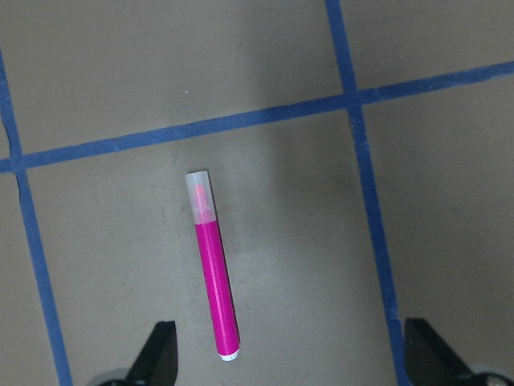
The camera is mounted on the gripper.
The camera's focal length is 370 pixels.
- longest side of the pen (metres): 0.136
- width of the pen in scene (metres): 0.017
